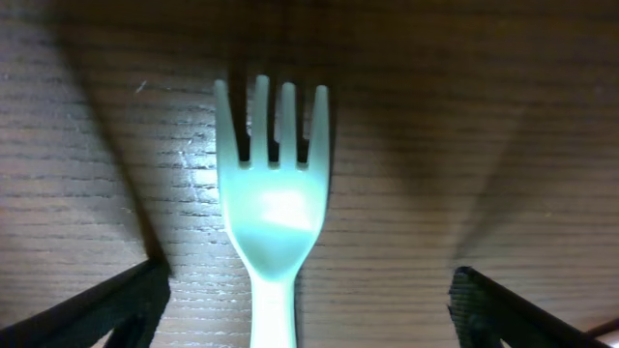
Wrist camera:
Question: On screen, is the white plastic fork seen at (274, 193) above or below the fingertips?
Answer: Above

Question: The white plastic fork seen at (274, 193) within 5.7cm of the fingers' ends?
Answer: Yes

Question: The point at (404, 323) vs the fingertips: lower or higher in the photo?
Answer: Lower

